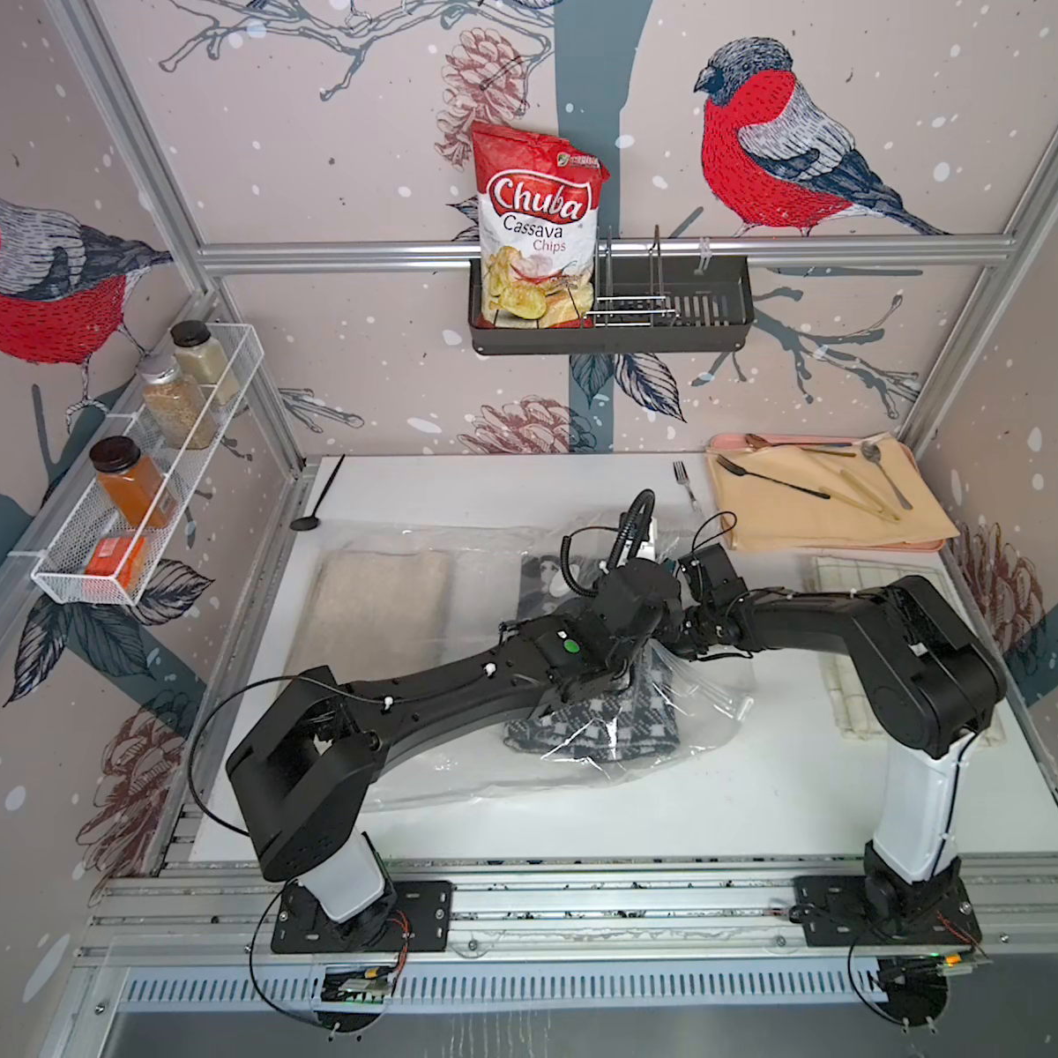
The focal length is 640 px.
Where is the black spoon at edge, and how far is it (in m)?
(309, 523), 1.141 m
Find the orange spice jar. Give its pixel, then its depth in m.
(132, 488), 0.682 m
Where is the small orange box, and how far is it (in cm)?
(126, 554), 65.2 cm
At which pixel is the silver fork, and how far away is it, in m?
(681, 473), 1.205 m
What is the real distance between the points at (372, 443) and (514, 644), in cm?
79.4
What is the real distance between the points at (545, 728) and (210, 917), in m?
0.448
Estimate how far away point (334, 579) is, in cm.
102.1
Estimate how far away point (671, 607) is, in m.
0.611
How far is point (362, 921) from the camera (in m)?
0.640
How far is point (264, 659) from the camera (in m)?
0.974
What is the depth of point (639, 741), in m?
0.833
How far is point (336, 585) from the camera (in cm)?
101.5
